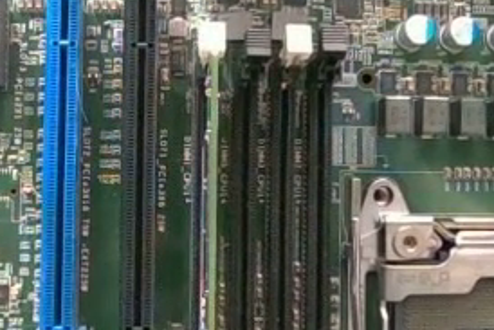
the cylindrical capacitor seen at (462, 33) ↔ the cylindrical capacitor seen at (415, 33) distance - 1.3 cm
